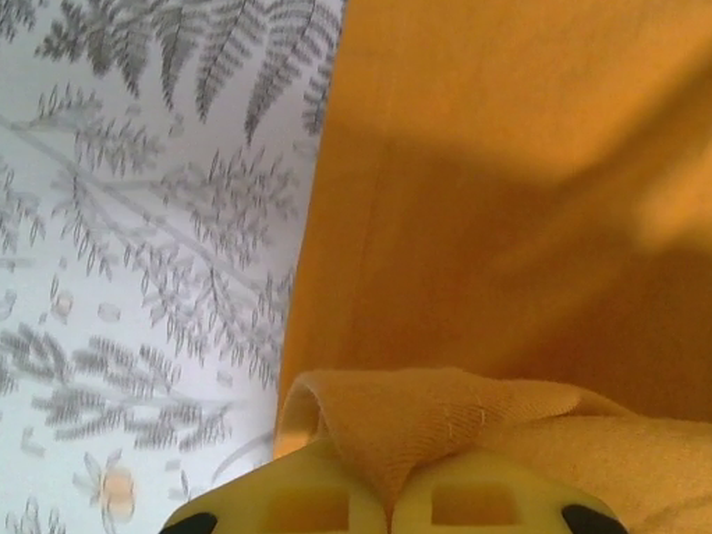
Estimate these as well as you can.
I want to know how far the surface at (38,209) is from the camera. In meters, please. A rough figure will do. I'd say 0.20 meters.
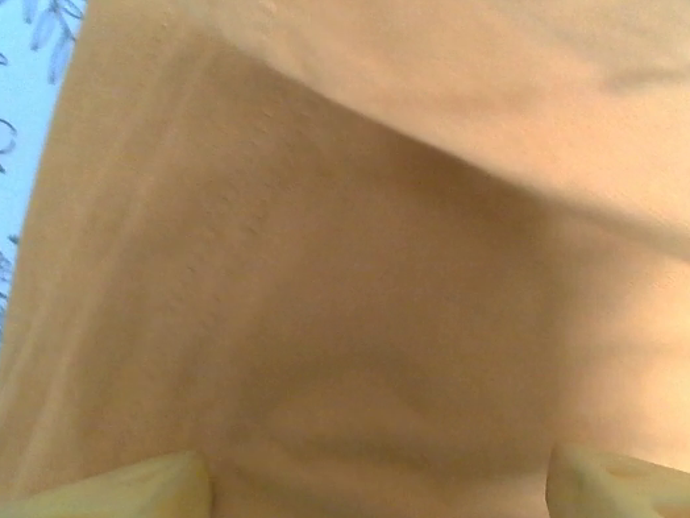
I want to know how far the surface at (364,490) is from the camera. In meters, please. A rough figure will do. I'd say 0.09 meters.
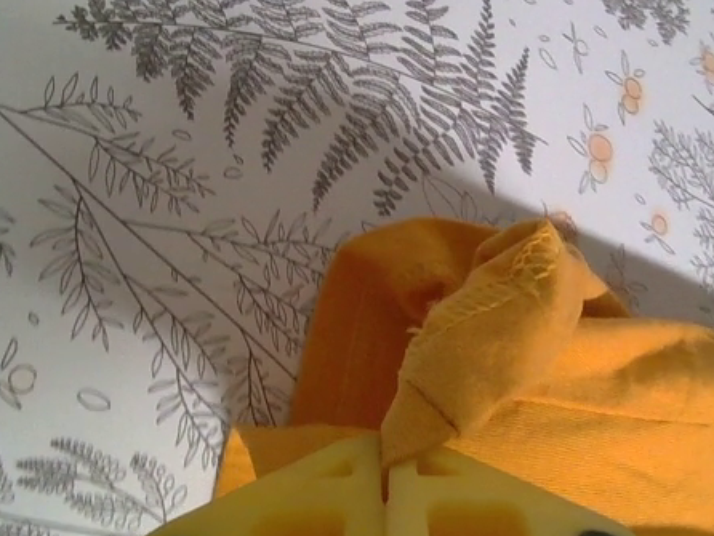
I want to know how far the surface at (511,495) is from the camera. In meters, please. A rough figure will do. I'd say 0.07 meters.
